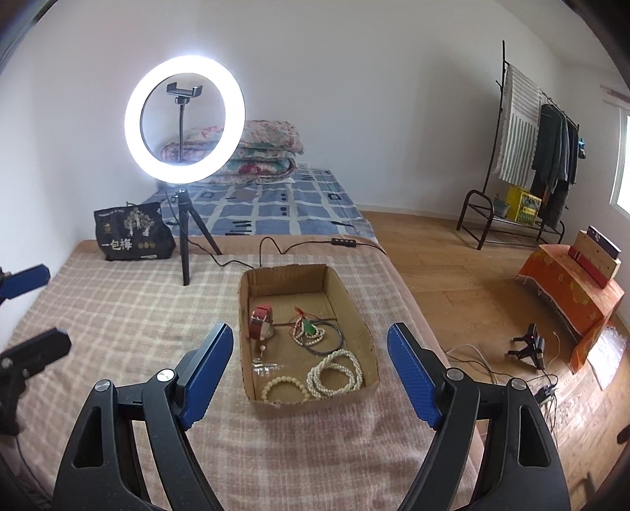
Prompt: The spot at pixel column 265, row 205 and the spot at pixel column 503, row 265: which of them is farther from the lens? Tell me briefly.
Response: Probably the spot at pixel column 503, row 265.

Prompt: The spot at pixel column 246, row 127 is how far from the camera? Measure in m. Tell me briefly.
Response: The depth is 1.003 metres.

Prompt: Give me the range from the camera to the spot at pixel column 486, row 174. Measure in m. Tell me briefly.
Response: About 1.639 metres.

Prompt: Tell me the distance from the viewpoint to the spot at pixel column 118, row 148. Measure in m. Tell me briefly.
Response: Estimated at 0.670 metres.

